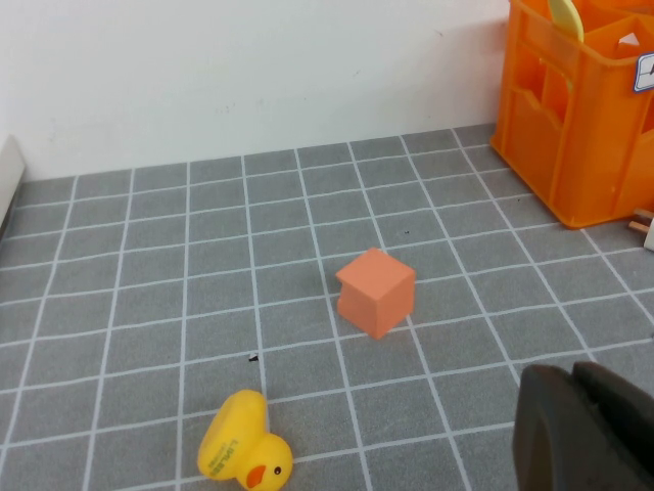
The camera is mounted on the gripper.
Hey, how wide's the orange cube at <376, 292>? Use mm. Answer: 55 mm
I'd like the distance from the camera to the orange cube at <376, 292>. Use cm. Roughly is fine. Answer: 38 cm
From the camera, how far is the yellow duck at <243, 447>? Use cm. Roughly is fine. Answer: 31 cm
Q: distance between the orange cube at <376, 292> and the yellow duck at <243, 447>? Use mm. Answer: 124 mm
